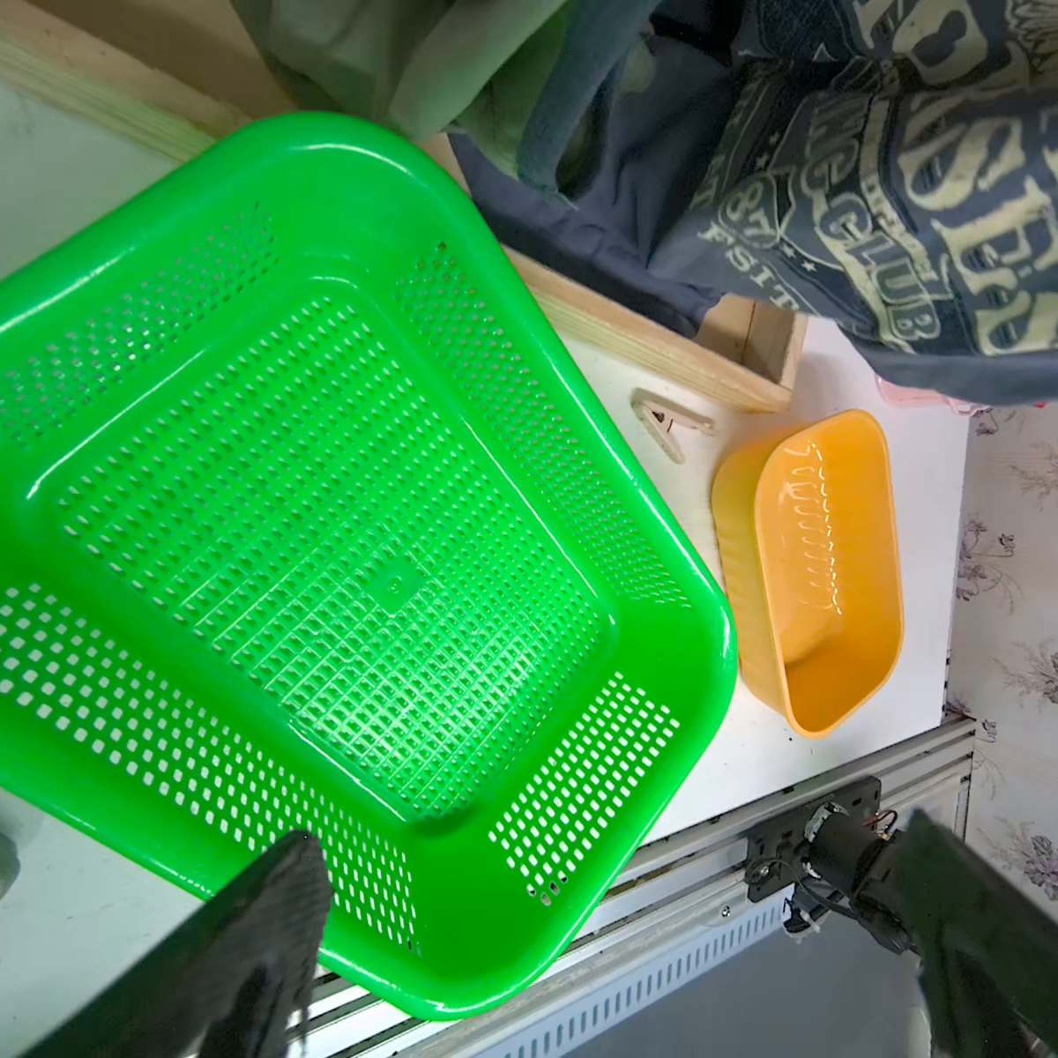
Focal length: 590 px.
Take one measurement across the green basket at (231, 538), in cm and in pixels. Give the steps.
Actual span: about 36.0 cm
Edges: (26, 267), (499, 1001)
Span in the image = sqrt((499 - 26)^2 + (1001 - 267)^2) = 873 px
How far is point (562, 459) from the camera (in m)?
0.345
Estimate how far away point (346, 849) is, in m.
0.320
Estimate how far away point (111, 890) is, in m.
0.302
